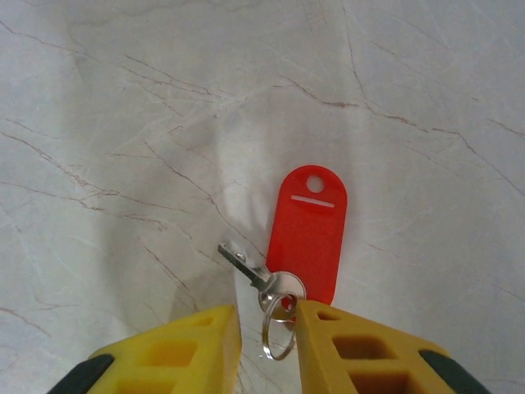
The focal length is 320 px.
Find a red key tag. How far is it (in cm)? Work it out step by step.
Position in the image: (310, 213)
Endpoints: (300, 278), (318, 166)
Apparent span = √((318 − 300)² + (278 − 166)²) = 113 px
Physical span ≈ 3.7 cm
Distance = focal length × physical span / apparent span = 320 × 3.7 / 113 = 10.5 cm
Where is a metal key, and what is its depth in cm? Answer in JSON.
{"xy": [272, 285], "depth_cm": 9.7}
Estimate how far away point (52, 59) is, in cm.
10.4
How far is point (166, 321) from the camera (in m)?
0.092
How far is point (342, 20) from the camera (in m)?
0.123
